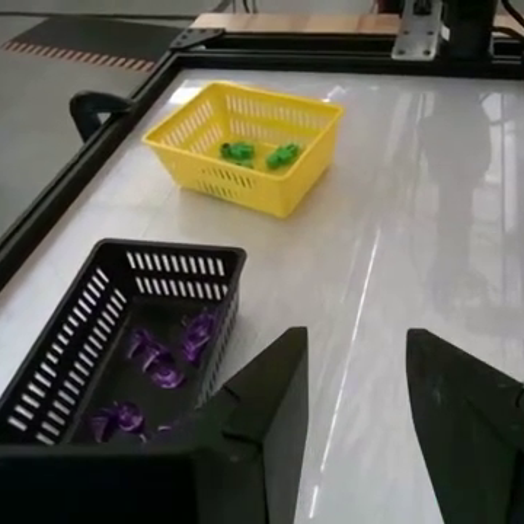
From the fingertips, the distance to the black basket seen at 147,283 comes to 27.9 cm.
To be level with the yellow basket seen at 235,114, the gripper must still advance 41.0 cm.
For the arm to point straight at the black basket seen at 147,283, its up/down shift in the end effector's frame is 7.7 cm down.
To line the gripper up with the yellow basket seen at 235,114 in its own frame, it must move 3.7 cm up.
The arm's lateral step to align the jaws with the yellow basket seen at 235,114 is 9.4 cm to the left.
